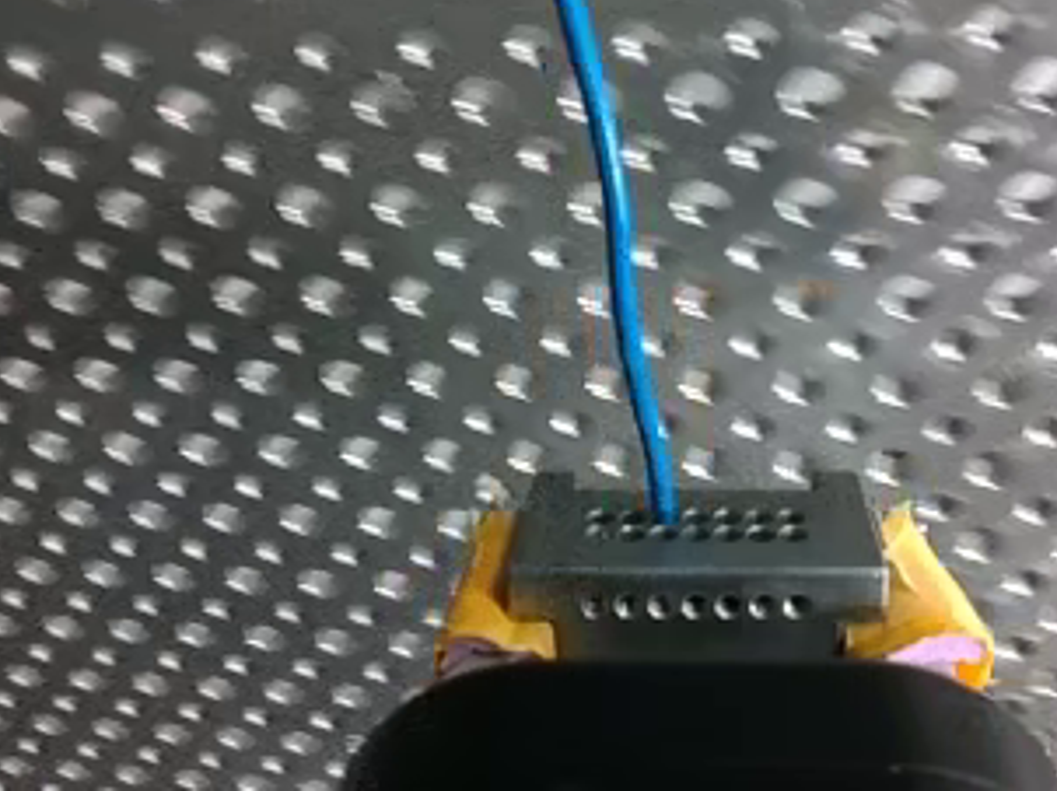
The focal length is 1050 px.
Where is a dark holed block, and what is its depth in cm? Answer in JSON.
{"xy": [740, 582], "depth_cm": 11.2}
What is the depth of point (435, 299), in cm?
21.9
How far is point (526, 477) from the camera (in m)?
0.240
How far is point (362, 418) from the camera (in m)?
0.238
